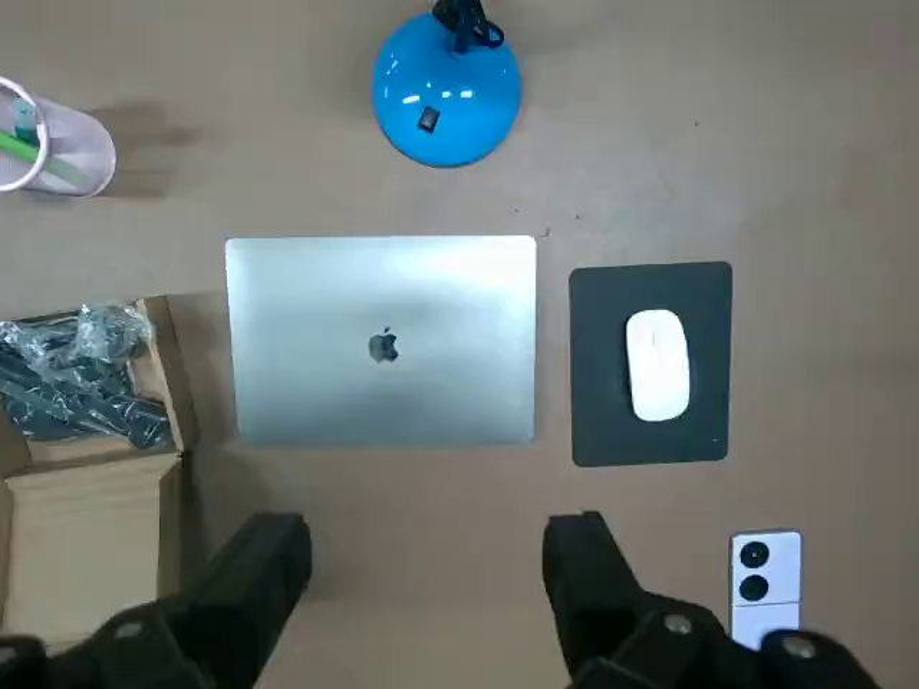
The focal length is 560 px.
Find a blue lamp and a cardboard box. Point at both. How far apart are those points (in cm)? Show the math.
Blue lamp: pixel (445, 83), depth ≈ 51.7 cm
Cardboard box: pixel (89, 510), depth ≈ 53.5 cm
Difference in the image plane ≈ 53.3 cm
Depth difference = 53.5 − 51.7 = 1.8 cm
Straight-line distance = √(difference in the image plane² + depth difference²) = √(53.3² + 1.8²) = 53.3 cm
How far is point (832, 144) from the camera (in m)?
0.531
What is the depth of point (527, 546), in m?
0.597
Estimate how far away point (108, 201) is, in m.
0.541
